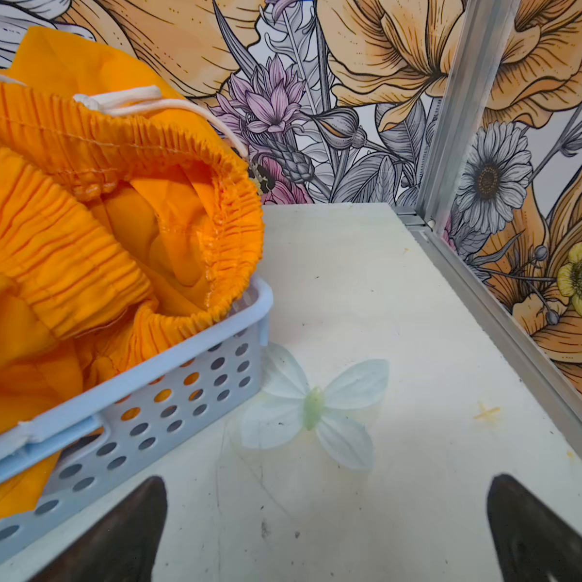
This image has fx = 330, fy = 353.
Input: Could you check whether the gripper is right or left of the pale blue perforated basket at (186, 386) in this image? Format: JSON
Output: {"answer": "right"}
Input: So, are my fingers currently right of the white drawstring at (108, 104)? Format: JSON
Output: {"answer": true}
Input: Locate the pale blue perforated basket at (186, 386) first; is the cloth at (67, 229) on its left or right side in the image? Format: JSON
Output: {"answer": "left"}
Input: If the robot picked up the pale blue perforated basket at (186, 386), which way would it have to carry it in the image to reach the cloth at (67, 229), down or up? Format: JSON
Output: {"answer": "up"}
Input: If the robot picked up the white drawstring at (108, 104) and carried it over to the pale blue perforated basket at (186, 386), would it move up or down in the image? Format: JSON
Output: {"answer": "down"}
